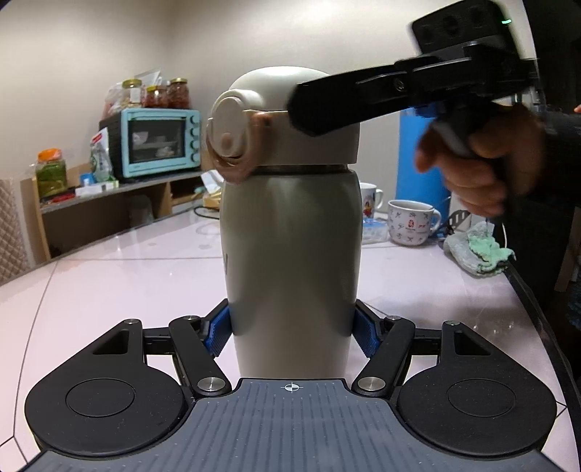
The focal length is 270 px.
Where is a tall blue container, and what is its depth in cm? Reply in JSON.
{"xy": [426, 187], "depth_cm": 46.6}
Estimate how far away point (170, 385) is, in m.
0.056
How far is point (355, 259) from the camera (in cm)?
10.7
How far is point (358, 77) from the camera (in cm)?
7.5
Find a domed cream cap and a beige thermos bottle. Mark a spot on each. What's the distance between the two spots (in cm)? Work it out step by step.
Domed cream cap: pixel (265, 89), depth ~ 8.4 cm
Beige thermos bottle: pixel (291, 222), depth ~ 9.0 cm
Gap in the image plane ~ 4.7 cm
Depth gap = 9.0 - 8.4 = 0.6 cm
Straight-line distance = sqrt(gap in the image plane**2 + depth gap**2) = sqrt(4.7**2 + 0.6**2) = 4.7 cm
